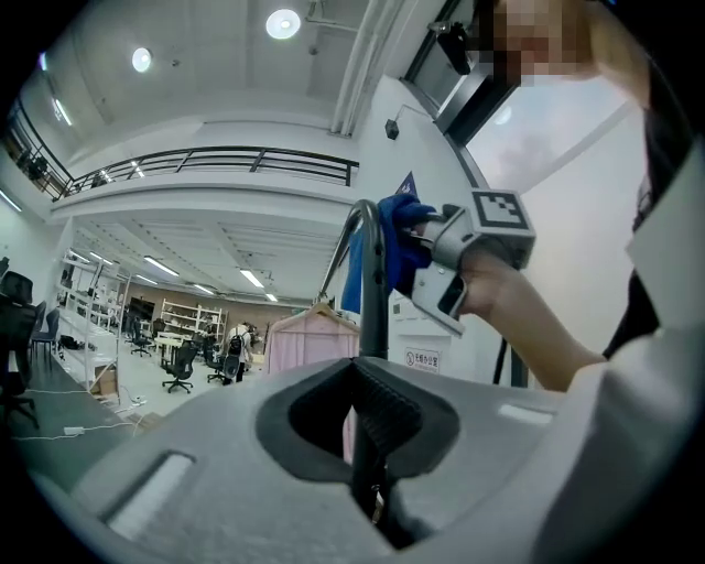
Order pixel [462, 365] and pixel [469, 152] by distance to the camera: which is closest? pixel [462, 365]
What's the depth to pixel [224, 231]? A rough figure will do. 201 cm
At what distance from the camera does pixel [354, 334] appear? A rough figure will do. 82 cm
